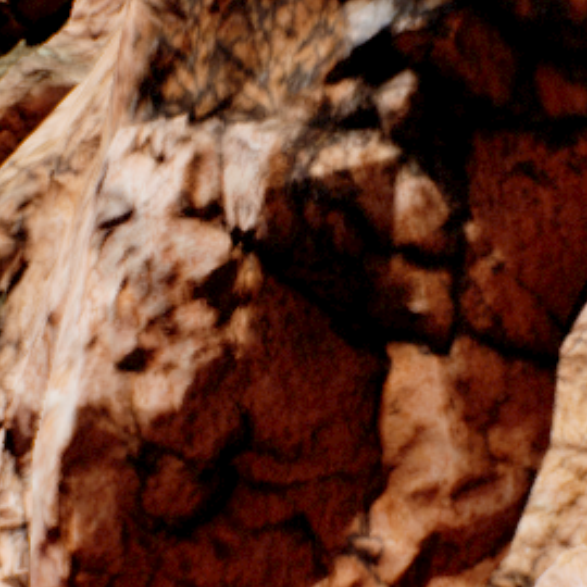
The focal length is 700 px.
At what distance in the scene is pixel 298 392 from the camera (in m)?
8.71

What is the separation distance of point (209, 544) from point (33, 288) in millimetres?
8376

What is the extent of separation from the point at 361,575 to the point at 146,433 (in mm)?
3173

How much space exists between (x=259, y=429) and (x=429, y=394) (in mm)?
2113

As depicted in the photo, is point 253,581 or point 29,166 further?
point 29,166

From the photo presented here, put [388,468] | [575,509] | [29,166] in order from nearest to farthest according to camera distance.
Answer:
[575,509]
[388,468]
[29,166]

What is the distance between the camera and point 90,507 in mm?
8050

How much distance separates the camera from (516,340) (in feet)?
27.9

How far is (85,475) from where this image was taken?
8054mm

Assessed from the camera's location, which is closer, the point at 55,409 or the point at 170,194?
the point at 55,409

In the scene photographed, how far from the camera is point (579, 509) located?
801cm

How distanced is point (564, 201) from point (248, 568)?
6110mm

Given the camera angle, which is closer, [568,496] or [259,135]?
[568,496]

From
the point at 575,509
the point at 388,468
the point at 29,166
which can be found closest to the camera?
the point at 575,509

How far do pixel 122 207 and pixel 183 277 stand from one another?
1.61 m

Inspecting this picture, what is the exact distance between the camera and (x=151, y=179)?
31.6 feet

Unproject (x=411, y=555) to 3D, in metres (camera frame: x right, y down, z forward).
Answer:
(1.42, 3.18, 8.54)

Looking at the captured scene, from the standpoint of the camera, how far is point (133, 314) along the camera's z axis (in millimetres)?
8542

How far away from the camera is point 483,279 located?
849 cm

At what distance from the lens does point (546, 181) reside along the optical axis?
29.0 feet

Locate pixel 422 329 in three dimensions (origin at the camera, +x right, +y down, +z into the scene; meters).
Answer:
(1.53, 0.43, 8.43)

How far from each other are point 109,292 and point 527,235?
5250 mm

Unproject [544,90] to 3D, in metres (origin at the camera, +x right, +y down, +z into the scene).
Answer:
(3.16, -2.57, 8.97)
